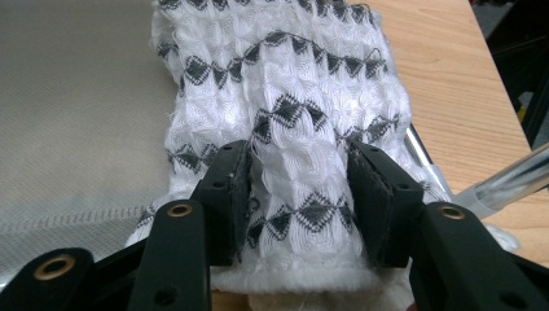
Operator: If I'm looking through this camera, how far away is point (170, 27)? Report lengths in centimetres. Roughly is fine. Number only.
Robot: 11
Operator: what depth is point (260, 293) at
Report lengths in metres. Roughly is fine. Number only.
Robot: 0.07
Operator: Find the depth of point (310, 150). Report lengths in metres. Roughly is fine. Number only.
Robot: 0.08
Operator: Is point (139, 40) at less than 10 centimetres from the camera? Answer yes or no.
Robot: No.
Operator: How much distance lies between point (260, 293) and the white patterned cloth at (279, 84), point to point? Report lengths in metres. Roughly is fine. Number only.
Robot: 0.06
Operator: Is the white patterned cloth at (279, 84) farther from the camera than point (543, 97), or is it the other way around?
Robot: point (543, 97)
